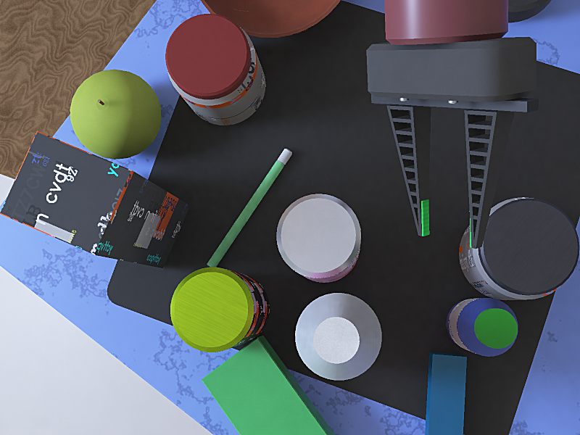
(1) Could you work out the distance between the pen at x=249, y=209 and the jar at x=521, y=251? In centimetres, please. Digits only.
Solution: 25.0
(2) Could you work out the distance between the bottle at x=338, y=336 and the surface at x=471, y=315? In centimetres, please. Digits only.
Solution: 14.9
(3) Could you work out the distance between the box at x=94, y=204 and the surface at x=6, y=238? In centimetres, please. Digits only.
Solution: 24.5
(4) Could you work out the distance between the surface at x=158, y=397 and the surface at x=139, y=90? In centimetres, please. Digits only.
Solution: 100.5
(5) Could you work out the distance between the surface at x=218, y=396 and the surface at x=450, y=419? In centimetres, please. Digits only.
Solution: 20.1
(6) camera-to-surface at x=139, y=90 minus camera-to-bottle at x=338, y=336? In centimetres, please. Digits only.
Solution: 17.9
(7) Give me the depth of the jar at x=521, y=251. In centimetres, please. Digits only.
Solution: 58.9
(8) Find the distance between the box at x=94, y=204 and the camera. In centimetres, please. Digits only.
Solution: 53.2
